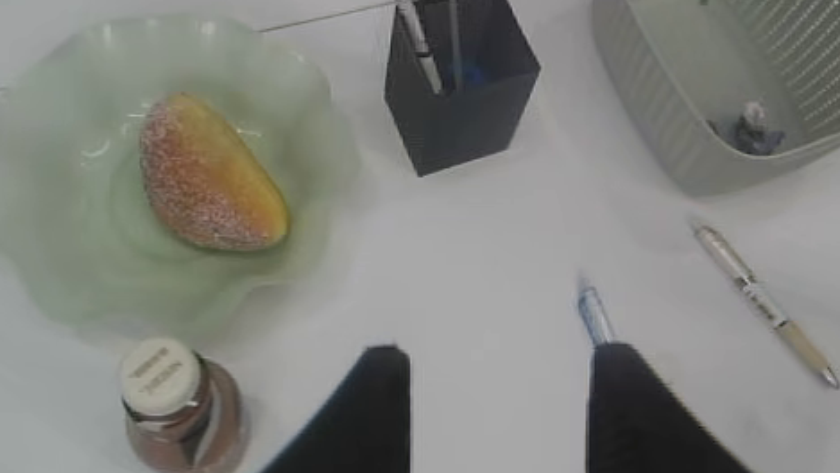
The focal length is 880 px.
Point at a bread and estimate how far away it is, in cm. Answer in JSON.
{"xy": [210, 192], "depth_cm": 52.8}
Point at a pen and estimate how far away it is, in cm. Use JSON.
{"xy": [724, 255], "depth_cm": 63.6}
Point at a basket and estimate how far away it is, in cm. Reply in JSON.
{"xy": [720, 13], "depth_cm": 74.2}
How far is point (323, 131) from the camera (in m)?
0.58
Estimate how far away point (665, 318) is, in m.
0.61
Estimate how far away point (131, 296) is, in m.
0.54
